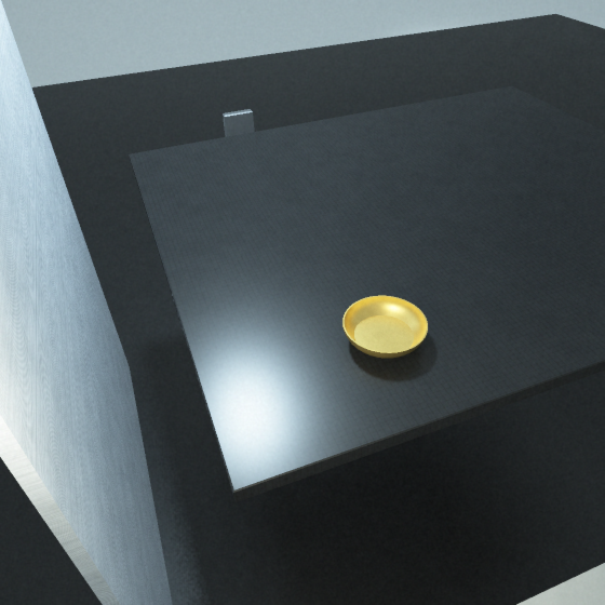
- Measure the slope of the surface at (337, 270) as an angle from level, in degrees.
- about 0 degrees
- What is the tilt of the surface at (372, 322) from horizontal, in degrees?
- about 1 degree
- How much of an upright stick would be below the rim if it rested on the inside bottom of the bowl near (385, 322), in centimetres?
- about 2.9 cm
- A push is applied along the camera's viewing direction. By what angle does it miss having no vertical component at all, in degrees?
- about 41 degrees
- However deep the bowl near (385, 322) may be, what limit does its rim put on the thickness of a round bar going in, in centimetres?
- about 13.8 cm
